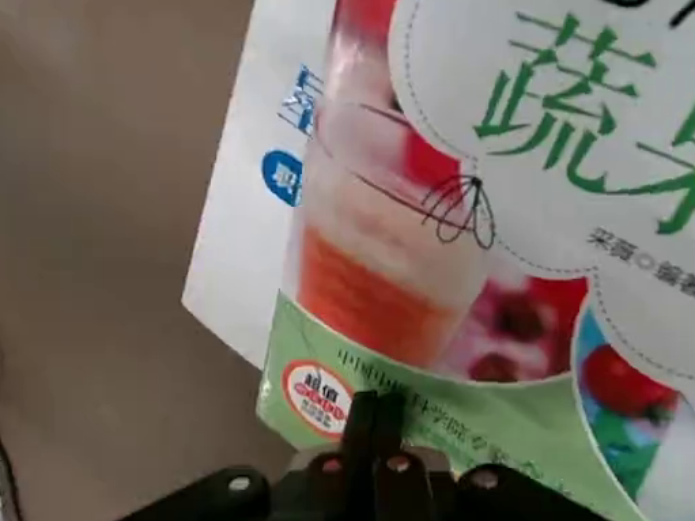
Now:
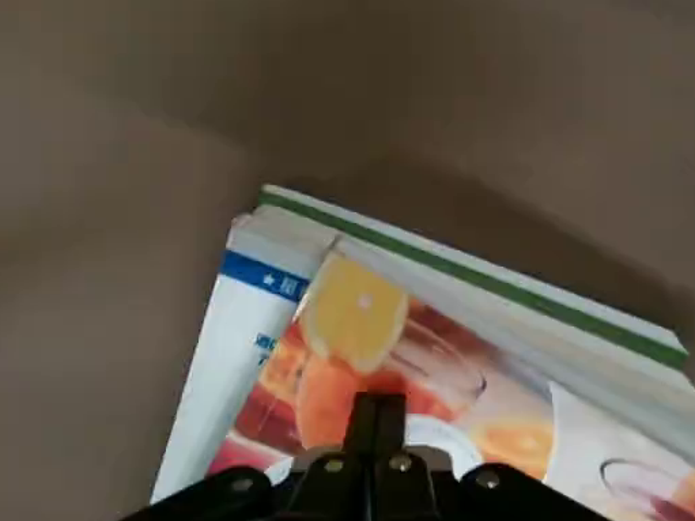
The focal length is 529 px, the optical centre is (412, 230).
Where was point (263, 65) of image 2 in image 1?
out of view
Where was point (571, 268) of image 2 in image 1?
out of view
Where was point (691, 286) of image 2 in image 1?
out of view
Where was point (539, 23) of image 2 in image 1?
out of view
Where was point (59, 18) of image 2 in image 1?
out of view
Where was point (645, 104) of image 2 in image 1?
out of view
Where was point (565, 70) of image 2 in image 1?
out of view
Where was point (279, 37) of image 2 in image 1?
out of view
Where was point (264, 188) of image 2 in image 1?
out of view
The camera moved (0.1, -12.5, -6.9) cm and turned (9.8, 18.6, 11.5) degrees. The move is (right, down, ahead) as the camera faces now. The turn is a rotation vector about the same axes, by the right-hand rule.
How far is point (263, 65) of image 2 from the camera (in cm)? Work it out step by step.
In image 1: out of view, so can't triangulate
Estimated depth ≈ 19.7 cm
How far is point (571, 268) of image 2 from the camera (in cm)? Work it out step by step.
In image 1: out of view, so can't triangulate
Estimated depth ≈ 20.4 cm
